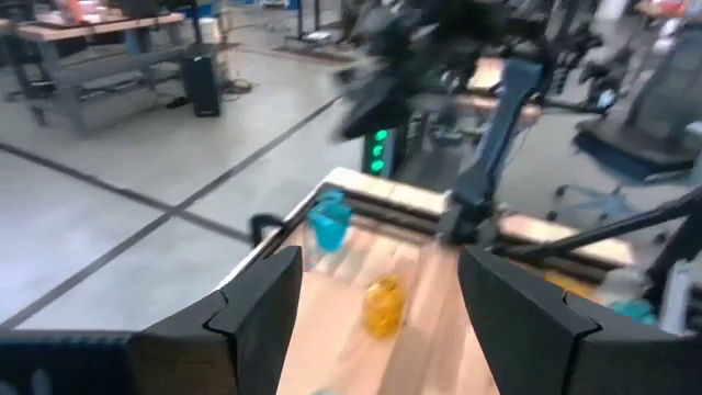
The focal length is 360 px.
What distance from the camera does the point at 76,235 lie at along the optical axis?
6.699 ft

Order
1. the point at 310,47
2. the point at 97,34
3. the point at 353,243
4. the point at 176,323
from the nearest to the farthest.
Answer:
the point at 176,323, the point at 353,243, the point at 97,34, the point at 310,47

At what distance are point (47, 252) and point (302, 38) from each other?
530.8cm

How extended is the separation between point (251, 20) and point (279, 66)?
2.070 m

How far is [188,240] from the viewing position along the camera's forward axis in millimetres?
2046

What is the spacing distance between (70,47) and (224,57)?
2.262m

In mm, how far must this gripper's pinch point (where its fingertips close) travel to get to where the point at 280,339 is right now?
40

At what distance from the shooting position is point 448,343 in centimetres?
59.8

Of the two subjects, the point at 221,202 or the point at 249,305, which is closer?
the point at 249,305

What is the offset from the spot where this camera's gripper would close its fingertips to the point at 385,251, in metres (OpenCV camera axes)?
(0.061, 0.094, 0.670)

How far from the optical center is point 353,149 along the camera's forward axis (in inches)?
122.68

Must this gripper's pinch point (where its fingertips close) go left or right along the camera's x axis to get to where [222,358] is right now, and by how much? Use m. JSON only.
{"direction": "left", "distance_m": 0.030}

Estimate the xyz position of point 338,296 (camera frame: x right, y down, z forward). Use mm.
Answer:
(-26, 167, 615)

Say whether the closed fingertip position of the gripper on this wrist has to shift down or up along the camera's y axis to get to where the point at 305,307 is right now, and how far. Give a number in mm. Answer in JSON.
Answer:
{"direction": "down", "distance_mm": 161}

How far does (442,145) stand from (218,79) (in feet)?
7.395

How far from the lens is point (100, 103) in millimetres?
3307

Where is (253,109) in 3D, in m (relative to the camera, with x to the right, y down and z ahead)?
(-1.053, -0.967, 3.761)

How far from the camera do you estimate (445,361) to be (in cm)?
57.1

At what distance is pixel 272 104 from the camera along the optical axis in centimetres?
390.5

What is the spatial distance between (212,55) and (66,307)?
251.7cm

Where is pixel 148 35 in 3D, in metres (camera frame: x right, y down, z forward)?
(-2.031, -1.634, 3.489)

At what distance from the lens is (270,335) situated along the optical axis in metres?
0.076

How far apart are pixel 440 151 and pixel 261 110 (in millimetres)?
1978

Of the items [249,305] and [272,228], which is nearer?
[249,305]

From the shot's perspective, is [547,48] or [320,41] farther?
[320,41]

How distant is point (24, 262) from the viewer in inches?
72.67

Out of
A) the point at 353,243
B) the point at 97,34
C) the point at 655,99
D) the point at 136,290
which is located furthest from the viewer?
the point at 97,34
